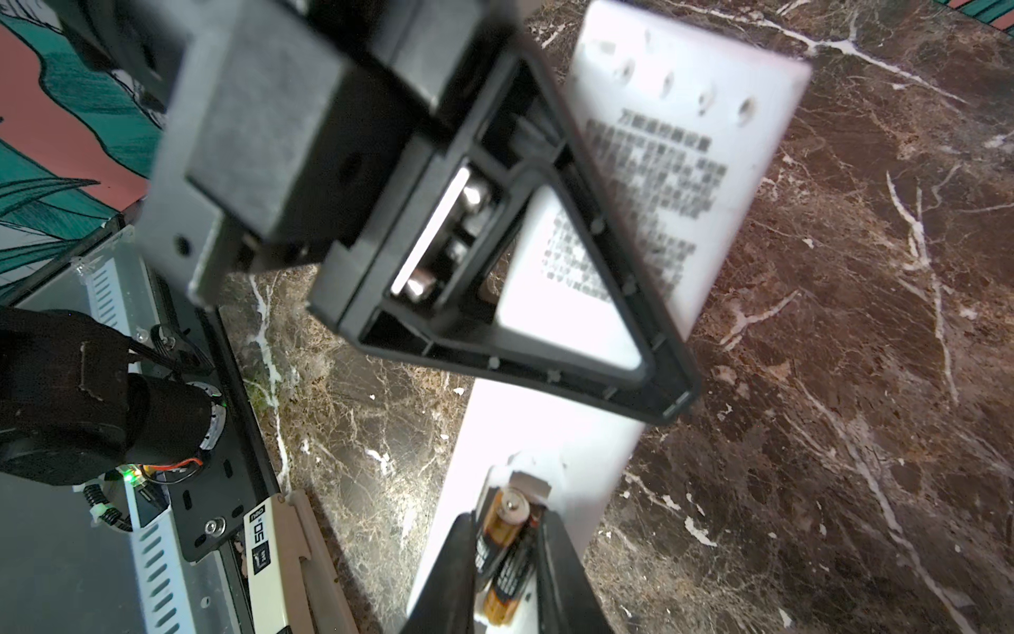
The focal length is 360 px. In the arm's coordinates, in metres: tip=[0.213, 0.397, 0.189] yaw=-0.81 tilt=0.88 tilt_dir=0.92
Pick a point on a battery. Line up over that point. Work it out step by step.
Battery: pixel (505, 520)
Spot straight below the gripper: (505, 528)
Offset right in the image ≈ 0.001 m
Offset up in the image ≈ 0.002 m
Image right, in the arm's axes = (cos(yaw), sin(yaw)) = (cos(-0.81), sin(-0.81)) = (0.689, -0.724)
Image up, in the arm's axes = (-sin(yaw), cos(yaw)) = (0.724, 0.689)
Move = offset right * image right + offset up * image up = 0.001 * (0.689, -0.724) + 0.002 * (0.724, 0.689) = (0.002, 0.001) m
Target = tip + move = (0.213, 0.397) + (0.002, 0.001) = (0.215, 0.398) m
Length of the move = sqrt(0.002^2 + 0.001^2) = 0.002 m
Already lined up (within 0.02 m)? 0.002 < 0.02, so yes
